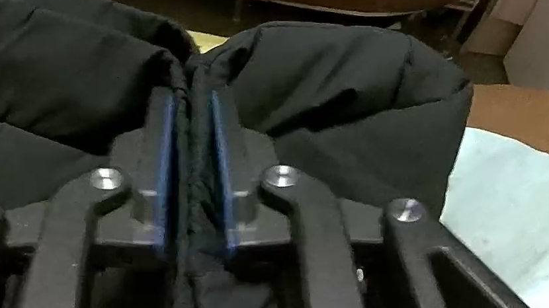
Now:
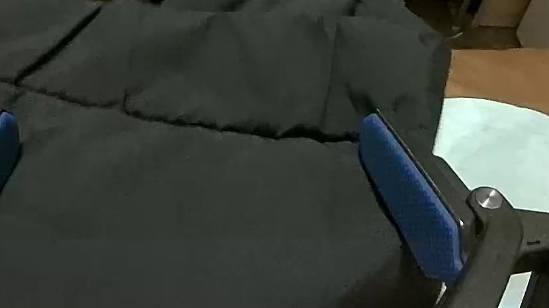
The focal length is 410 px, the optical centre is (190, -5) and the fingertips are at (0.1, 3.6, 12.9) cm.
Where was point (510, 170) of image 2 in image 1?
[490, 186]
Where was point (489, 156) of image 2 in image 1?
[478, 174]
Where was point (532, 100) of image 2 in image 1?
[514, 130]
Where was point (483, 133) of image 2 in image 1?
[476, 156]
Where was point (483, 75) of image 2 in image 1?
[479, 108]
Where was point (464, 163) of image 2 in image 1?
[461, 179]
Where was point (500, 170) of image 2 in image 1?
[483, 186]
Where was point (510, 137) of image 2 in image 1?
[495, 160]
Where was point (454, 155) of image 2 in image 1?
[455, 171]
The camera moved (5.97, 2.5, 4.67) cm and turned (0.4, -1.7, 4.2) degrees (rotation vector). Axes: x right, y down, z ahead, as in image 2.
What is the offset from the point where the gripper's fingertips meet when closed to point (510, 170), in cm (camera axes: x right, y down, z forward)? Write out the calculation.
In image 1: (490, 186)
Lens distortion: too large to triangulate
Depth ≈ 14.5 cm
Right of the camera ≈ 16.2 cm
Down from the camera ≈ 8.9 cm
From the fingertips = (right, down, depth) - fingertips = (16.2, 8.9, 14.5) - (0.1, 3.6, 12.9) = (16.1, 5.3, 1.6) cm
Between the fingers? no
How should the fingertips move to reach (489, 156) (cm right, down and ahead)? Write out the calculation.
In image 1: (478, 174)
Lens distortion: too large to triangulate
Depth ≈ 15.2 cm
Right of the camera ≈ 15.0 cm
Down from the camera ≈ 8.0 cm
From the fingertips = (right, down, depth) - fingertips = (15.0, 8.0, 15.2) - (0.1, 3.6, 12.9) = (14.9, 4.4, 2.3) cm
Between the fingers? no
